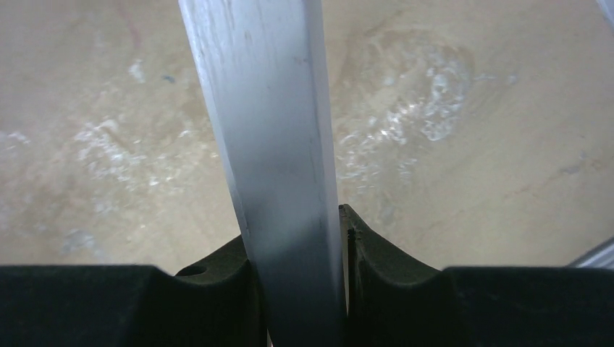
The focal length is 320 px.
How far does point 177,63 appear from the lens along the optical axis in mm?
177

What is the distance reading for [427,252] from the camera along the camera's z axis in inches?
9.45

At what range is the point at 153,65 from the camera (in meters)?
0.18

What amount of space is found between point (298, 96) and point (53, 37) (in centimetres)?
18.4

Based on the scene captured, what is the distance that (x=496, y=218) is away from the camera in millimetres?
231

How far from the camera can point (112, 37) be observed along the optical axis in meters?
0.17

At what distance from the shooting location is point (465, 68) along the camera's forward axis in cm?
18.7

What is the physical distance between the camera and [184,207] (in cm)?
21.4

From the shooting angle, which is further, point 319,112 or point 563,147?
point 563,147

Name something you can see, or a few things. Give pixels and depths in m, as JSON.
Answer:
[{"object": "bar", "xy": [261, 108], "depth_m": 0.064}]

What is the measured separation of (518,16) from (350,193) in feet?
0.47

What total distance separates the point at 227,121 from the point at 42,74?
0.18 m

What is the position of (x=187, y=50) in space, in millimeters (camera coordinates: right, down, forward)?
(-70, -72, 174)

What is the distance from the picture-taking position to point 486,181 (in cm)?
21.8

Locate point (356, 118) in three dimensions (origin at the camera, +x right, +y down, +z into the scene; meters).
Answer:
(0.027, -0.038, 0.195)

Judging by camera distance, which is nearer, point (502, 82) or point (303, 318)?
point (303, 318)

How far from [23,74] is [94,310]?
21.4 centimetres

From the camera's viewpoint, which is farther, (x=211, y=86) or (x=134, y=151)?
(x=134, y=151)
